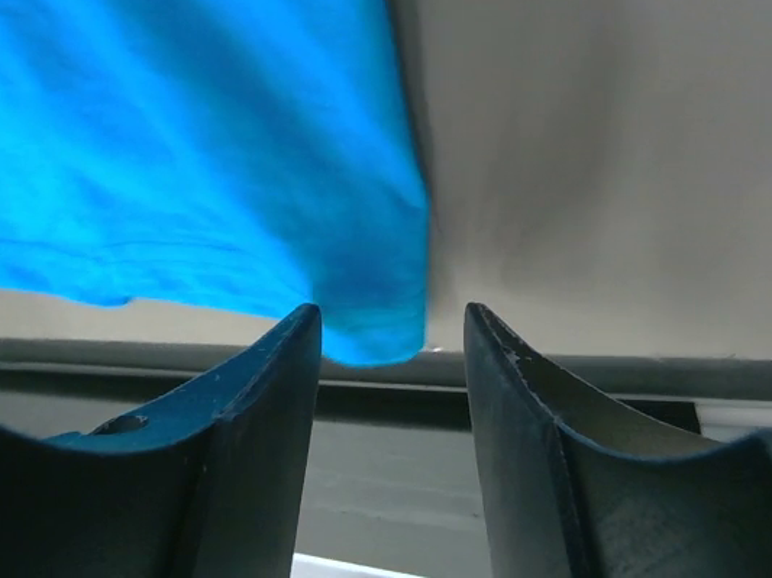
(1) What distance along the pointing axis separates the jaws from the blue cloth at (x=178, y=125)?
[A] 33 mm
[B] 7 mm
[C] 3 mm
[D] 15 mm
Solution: [A]
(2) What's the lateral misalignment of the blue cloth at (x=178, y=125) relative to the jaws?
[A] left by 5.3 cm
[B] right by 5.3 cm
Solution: [A]
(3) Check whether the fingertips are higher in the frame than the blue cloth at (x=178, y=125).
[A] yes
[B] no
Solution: [B]
